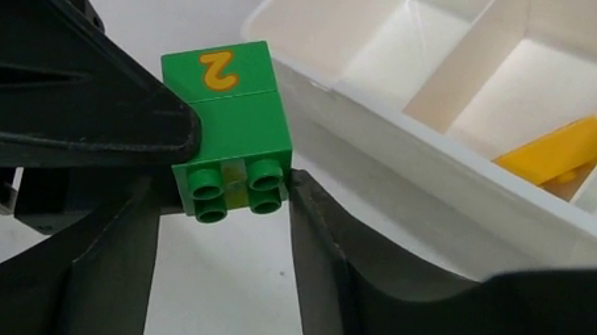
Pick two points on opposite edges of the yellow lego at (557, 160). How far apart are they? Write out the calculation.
Actual size ≈ 2.4 cm
Edge pixels: (546, 136), (567, 181)
Size in the image = √((567 - 546)² + (181 - 136)²) = 50 px
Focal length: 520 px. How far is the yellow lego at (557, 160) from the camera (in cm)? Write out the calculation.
Distance from the camera = focal length × actual size / size in the image = 520 × 2.4 / 50 = 25.0 cm
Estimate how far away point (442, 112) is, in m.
0.296
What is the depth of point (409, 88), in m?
0.346
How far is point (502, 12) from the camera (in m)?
0.289
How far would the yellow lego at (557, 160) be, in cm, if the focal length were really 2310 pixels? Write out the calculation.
Distance from the camera = focal length × actual size / size in the image = 2310 × 2.4 / 50 = 110.9 cm
